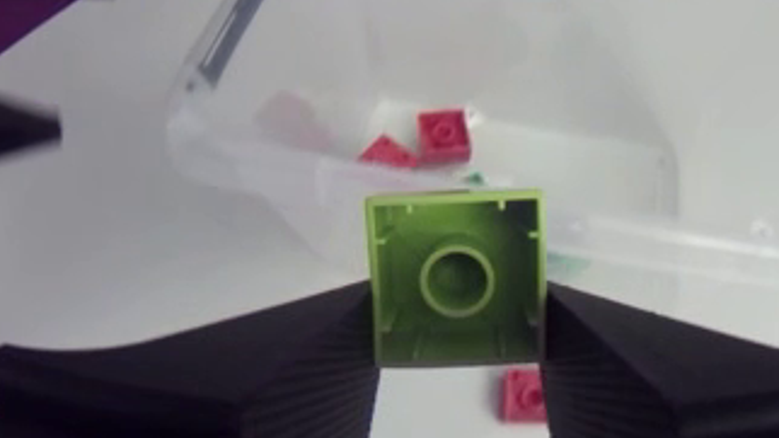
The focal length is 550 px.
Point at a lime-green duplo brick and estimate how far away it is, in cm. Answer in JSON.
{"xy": [458, 286], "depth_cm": 10.4}
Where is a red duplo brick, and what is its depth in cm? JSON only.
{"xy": [443, 124], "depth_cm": 36.3}
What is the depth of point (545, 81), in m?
0.358
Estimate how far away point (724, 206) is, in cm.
33.4
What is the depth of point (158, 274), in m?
0.321
